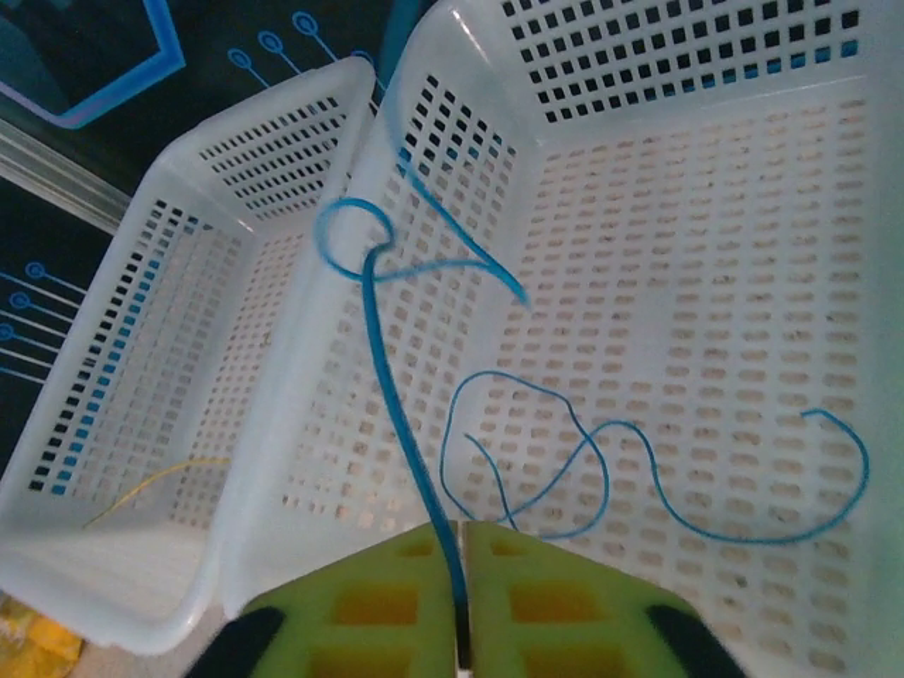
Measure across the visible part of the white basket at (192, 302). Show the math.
Real span ≈ 35.1 cm
Edge pixels: (77, 630), (253, 97)
Span in the image = √((253 - 77)² + (630 - 97)²) = 561 px
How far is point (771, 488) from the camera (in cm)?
22.0
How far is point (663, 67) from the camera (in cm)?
30.0
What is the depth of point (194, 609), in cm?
22.9
